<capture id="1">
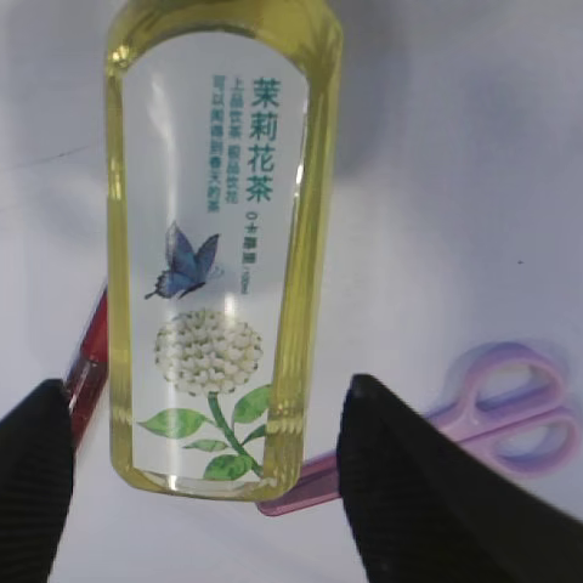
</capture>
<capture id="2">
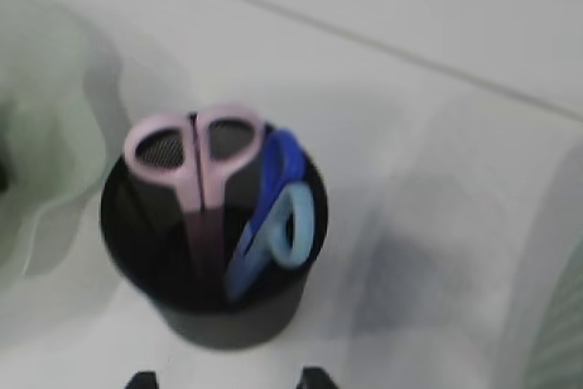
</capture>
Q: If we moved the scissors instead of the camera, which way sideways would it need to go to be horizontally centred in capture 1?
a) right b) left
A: b)
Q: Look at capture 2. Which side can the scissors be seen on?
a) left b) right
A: a)
